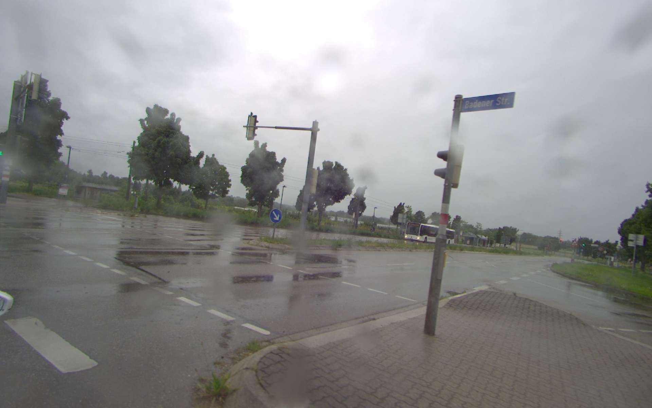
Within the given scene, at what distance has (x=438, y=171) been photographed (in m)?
5.07

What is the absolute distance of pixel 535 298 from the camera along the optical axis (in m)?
10.2

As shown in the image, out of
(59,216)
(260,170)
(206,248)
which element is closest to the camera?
(206,248)

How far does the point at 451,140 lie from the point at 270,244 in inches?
393

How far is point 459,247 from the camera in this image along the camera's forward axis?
31.1 metres

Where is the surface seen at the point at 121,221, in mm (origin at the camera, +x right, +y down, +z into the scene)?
(-10240, 390, 16633)

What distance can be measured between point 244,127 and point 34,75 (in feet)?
31.1

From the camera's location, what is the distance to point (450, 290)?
30.7 feet

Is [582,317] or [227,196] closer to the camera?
[582,317]

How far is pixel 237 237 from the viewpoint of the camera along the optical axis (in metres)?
16.3

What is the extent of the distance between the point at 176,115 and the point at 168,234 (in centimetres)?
2286

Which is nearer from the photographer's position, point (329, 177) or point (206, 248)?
point (206, 248)

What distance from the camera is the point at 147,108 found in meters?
31.8

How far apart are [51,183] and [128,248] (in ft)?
282

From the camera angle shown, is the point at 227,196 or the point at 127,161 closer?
the point at 127,161

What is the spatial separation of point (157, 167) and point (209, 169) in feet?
68.9

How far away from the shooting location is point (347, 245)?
17.2 metres

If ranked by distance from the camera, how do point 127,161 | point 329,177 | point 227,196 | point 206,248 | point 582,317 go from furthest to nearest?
point 227,196, point 329,177, point 127,161, point 206,248, point 582,317

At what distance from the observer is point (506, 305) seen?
7.49 m

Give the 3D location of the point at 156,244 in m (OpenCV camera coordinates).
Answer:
(-5.23, 0.92, 10.22)

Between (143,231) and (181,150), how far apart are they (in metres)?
20.1

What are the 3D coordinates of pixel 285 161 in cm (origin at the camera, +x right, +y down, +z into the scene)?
(-498, -588, 3969)

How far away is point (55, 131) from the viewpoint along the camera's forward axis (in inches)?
1159
